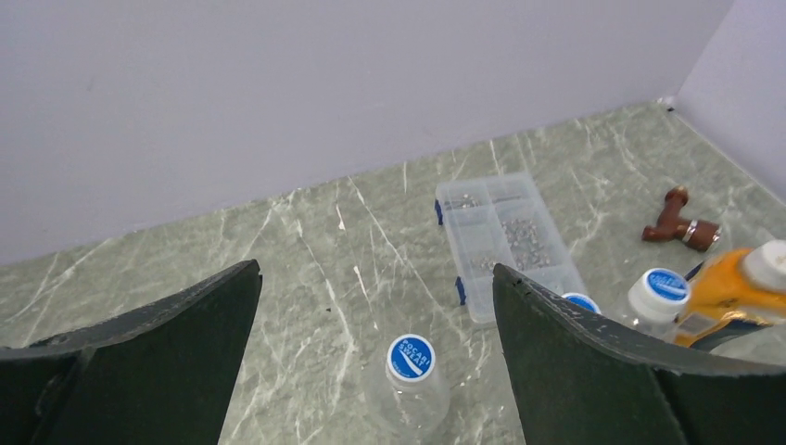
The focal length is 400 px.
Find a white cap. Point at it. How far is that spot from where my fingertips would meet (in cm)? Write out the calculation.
Where the fingertips would meet: at (375, 272), depth: about 14.9 cm
White cap: at (765, 260), depth: about 27.1 cm
Ahead = object depth - fingertip depth = 27.1 - 14.9 = 12.2 cm
Right of the fingertips: about 26.2 cm
Down from the fingertips: about 0.7 cm
Distance = sqrt(ahead^2 + right^2 + down^2) = sqrt(12.2^2 + 26.2^2 + 0.7^2) = 28.9 cm
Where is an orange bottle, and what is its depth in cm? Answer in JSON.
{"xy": [738, 283], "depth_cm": 28.7}
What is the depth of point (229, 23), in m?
0.41
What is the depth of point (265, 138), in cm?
53.5
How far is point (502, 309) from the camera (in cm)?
13.3
